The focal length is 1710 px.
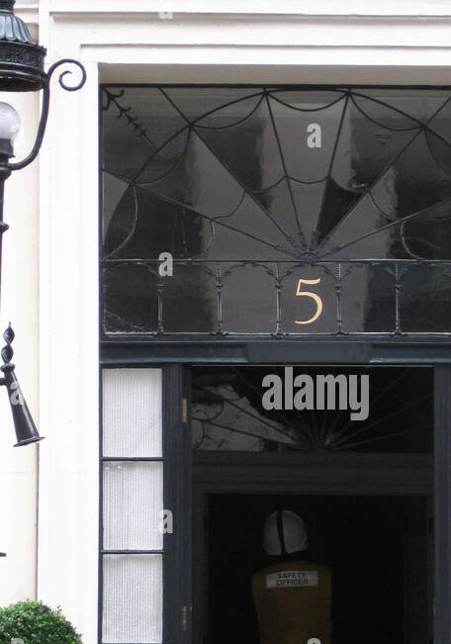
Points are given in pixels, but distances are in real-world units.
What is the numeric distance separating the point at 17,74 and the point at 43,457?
2.30 m

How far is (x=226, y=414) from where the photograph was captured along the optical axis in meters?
12.9

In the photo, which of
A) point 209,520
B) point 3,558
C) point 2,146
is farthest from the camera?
point 209,520

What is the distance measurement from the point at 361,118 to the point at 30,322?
2.02 m

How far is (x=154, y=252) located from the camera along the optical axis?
882cm

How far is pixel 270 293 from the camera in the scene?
8836 mm

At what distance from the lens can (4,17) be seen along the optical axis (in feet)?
22.3

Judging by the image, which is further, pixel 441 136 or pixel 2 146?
pixel 441 136

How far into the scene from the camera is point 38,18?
872 cm

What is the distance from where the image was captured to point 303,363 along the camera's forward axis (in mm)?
8755

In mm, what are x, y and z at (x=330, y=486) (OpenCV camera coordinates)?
(840, 1310, 13628)

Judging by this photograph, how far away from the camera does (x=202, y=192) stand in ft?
29.2

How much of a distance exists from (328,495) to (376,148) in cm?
551

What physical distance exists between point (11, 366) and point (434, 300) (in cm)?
288

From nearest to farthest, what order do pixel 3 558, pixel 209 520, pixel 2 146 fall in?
1. pixel 2 146
2. pixel 3 558
3. pixel 209 520

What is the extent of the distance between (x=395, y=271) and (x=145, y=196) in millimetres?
1337

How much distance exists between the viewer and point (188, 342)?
8.74m

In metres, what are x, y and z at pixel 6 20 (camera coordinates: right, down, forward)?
(-0.85, -1.16, 6.79)

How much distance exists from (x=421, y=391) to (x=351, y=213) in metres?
4.64

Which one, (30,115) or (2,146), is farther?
(30,115)

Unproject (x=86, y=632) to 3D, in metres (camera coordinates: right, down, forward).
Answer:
(-0.67, 1.50, 8.25)

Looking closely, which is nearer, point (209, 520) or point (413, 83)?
point (413, 83)

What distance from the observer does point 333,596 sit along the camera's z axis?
14192 millimetres
